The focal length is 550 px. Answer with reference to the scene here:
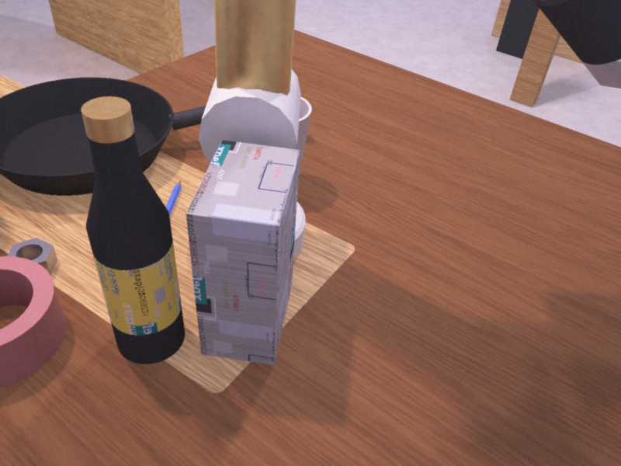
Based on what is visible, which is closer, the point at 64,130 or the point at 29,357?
the point at 29,357

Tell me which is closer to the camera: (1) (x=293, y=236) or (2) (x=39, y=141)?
(1) (x=293, y=236)

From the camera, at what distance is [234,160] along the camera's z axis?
437 mm

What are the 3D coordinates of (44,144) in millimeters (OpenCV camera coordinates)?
(-345, -114, 717)

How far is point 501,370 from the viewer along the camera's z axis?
1.638ft

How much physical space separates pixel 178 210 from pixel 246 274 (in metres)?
0.254

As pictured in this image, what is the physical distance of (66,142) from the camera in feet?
2.375

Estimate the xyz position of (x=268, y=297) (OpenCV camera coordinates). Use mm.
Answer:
(-32, 50, 430)

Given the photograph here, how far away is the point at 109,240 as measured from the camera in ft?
1.274

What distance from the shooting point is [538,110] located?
2.267 metres

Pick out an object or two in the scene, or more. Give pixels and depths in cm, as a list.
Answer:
- pan (61, 138): 73.0 cm
- bottle (131, 239): 38.9 cm
- box (244, 249): 40.0 cm

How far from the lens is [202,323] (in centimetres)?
46.2

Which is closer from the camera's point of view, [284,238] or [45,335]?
[284,238]

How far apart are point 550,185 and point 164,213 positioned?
1.749 feet

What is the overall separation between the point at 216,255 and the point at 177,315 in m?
0.093

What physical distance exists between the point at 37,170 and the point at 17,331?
0.298 meters

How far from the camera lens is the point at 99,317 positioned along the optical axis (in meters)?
0.516

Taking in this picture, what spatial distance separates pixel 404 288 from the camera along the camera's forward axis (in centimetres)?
56.9
